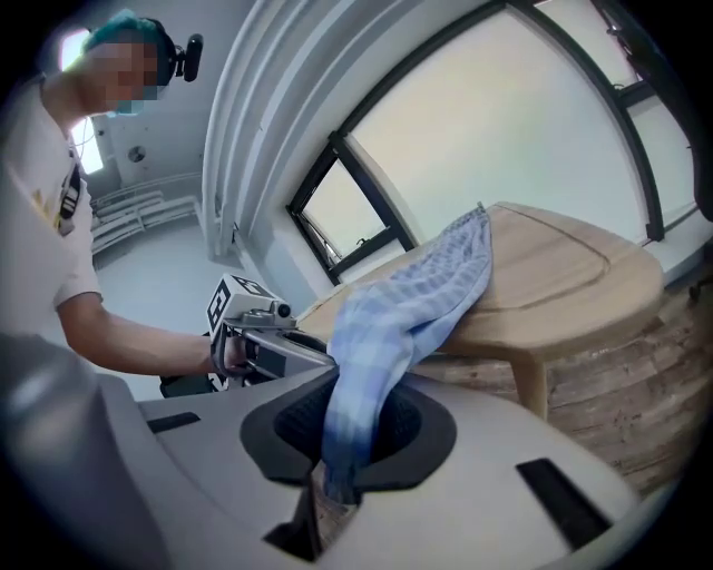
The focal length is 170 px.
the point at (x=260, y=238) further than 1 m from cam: yes
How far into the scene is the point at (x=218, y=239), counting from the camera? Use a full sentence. Seen from the camera, the point at (x=218, y=239) lies at a depth of 1.76 m.
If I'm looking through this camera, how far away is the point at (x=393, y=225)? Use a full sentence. From the lens, the point at (x=393, y=225) is about 1.13 m away.
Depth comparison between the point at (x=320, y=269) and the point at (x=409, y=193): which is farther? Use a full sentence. Measured from the camera, the farther of the point at (x=320, y=269) and the point at (x=409, y=193) is the point at (x=320, y=269).
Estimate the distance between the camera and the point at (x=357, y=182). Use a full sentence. The distance between the lens and the point at (x=357, y=182) is 1.14 m.
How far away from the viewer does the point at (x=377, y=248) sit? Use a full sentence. The point at (x=377, y=248) has a depth from the camera of 1.35 m.
